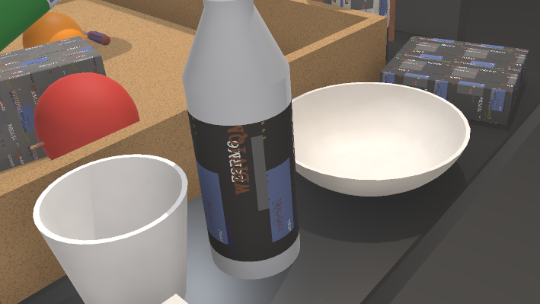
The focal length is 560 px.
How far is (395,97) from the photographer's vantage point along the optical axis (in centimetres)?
48.8

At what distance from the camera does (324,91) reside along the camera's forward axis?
492 mm

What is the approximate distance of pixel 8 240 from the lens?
33.7cm

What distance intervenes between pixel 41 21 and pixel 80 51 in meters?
0.157

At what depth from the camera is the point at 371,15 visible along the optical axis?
1.796ft

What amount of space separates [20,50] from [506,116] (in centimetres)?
44.0

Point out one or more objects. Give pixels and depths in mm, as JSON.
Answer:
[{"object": "box", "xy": [462, 75], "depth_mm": 510}, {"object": "screwdriver", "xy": [97, 37], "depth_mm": 731}, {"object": "bottle", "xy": [241, 127], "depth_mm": 299}]

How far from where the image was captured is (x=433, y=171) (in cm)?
37.5

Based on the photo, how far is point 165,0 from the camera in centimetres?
78.4

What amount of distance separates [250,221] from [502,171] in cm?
174.4

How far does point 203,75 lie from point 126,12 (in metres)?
0.613

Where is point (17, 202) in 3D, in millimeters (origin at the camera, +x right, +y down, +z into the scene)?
(-147, 29, 333)

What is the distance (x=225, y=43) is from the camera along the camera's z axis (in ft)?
0.936

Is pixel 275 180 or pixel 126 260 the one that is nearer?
pixel 126 260

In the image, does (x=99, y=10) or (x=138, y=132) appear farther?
(x=99, y=10)

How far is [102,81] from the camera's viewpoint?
438 mm

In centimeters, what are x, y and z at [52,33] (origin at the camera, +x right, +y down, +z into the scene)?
(-23.7, -12.9, 61.5)
